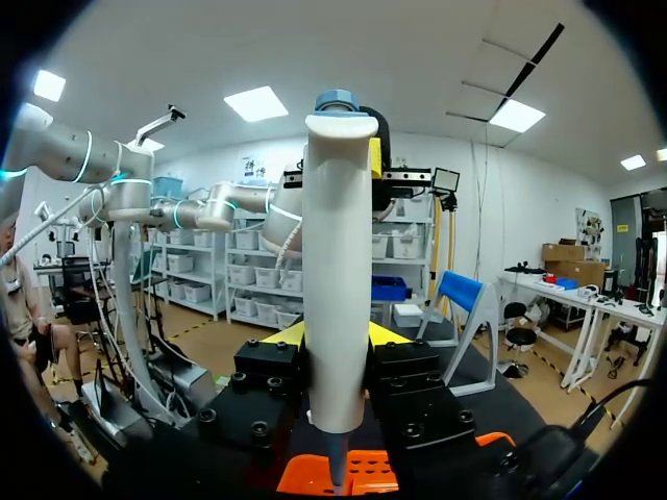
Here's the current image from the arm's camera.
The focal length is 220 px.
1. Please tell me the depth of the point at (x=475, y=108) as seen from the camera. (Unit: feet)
5.8 feet
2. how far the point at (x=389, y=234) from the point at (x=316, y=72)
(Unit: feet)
5.7 feet
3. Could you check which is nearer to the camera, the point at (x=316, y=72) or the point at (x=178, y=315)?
the point at (x=316, y=72)
